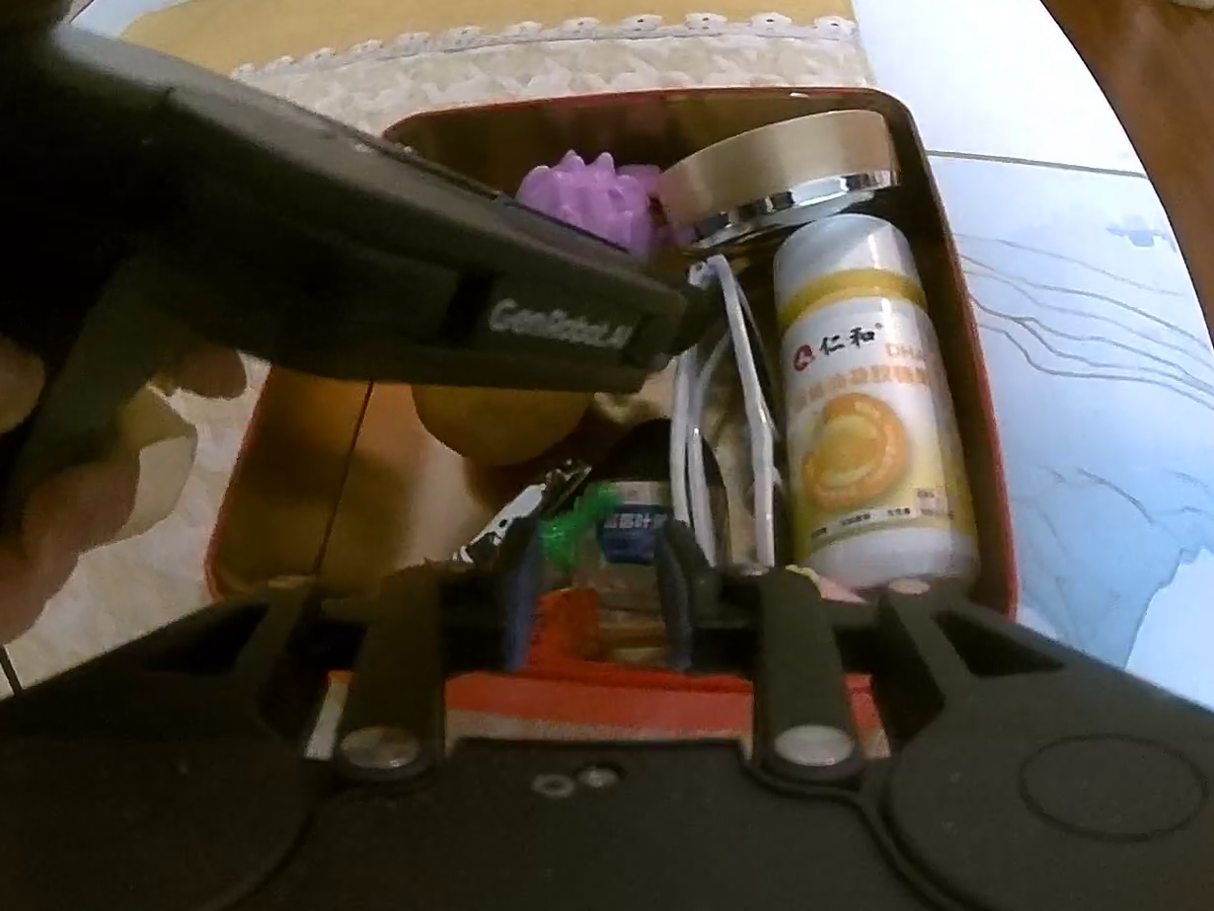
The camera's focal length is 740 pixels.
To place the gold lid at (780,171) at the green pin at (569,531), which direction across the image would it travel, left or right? left
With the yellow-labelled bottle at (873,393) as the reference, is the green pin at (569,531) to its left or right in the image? left
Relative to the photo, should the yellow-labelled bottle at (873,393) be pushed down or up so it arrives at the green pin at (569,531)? down
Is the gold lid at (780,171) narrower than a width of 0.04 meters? Yes
